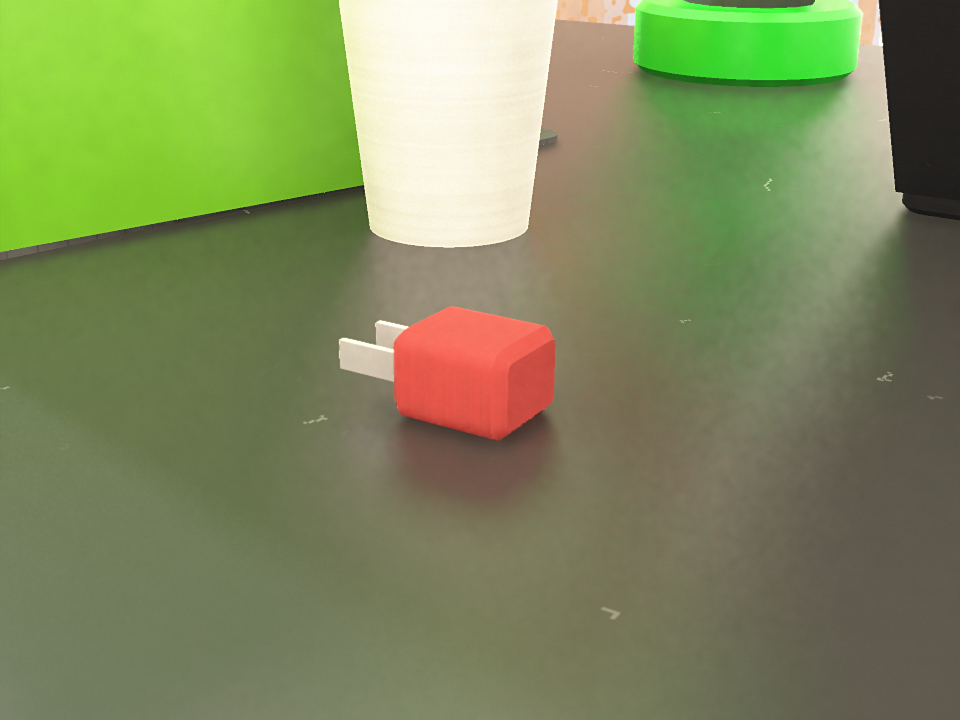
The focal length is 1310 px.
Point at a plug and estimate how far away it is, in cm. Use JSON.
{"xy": [462, 369], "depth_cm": 24.8}
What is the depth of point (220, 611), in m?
0.20
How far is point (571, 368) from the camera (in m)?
0.29
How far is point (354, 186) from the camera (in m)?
0.43
